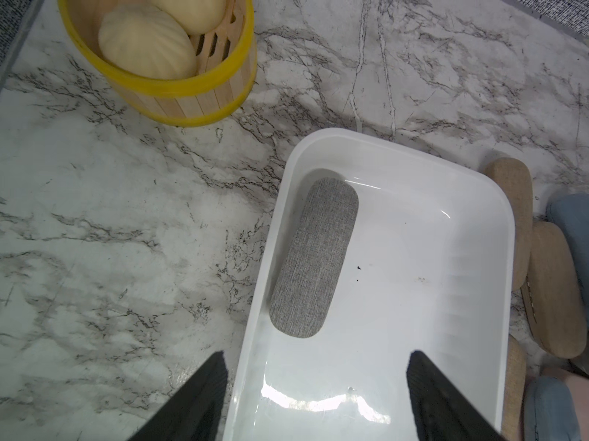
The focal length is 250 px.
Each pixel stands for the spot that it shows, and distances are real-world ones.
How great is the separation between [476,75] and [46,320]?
0.579 m

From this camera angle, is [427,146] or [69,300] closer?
[69,300]

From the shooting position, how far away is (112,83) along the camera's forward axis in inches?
9.35

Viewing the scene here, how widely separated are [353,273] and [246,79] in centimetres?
23.6

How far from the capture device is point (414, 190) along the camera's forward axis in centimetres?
29.3

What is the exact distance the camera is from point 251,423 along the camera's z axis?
253mm

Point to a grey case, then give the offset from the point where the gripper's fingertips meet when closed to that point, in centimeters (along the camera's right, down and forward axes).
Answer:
[313, 255], offset (1.4, -1.8, 15.1)

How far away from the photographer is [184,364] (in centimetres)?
25.7

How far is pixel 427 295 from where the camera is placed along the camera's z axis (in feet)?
0.954

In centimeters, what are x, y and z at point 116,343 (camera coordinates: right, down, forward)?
(-17.4, 11.3, 25.3)

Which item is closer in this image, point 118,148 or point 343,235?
point 343,235

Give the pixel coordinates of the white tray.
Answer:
(410, 286)

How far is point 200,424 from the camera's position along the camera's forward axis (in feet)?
0.255

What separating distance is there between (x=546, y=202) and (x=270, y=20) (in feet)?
1.454

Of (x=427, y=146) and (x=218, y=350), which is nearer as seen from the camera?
(x=218, y=350)

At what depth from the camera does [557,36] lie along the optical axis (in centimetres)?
36.8

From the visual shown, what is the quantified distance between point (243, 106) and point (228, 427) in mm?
291

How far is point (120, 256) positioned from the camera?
262 mm

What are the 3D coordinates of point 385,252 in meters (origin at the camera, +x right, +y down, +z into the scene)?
(0.111, 0.037, 0.291)
